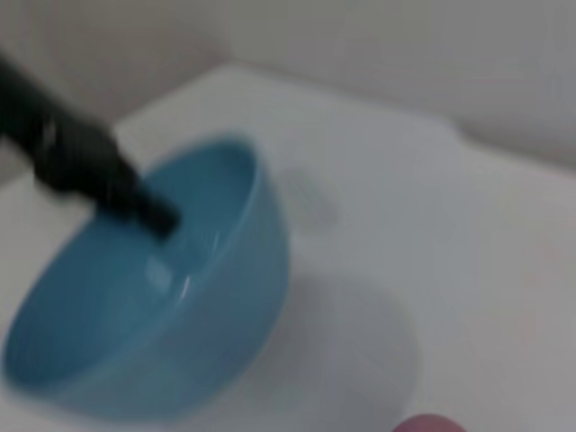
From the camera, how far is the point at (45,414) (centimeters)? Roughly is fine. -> Approximately 39 centimeters.
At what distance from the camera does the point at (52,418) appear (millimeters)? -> About 387 millimeters from the camera.
